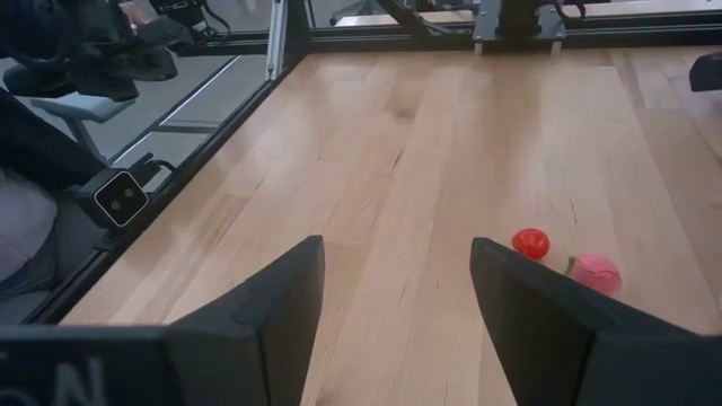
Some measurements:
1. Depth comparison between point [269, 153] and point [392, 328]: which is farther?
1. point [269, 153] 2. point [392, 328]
1
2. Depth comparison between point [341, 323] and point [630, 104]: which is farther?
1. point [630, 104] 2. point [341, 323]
1
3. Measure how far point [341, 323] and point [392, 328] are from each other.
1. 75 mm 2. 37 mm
2
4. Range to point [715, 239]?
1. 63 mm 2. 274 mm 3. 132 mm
2
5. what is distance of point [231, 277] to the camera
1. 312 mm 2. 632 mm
1
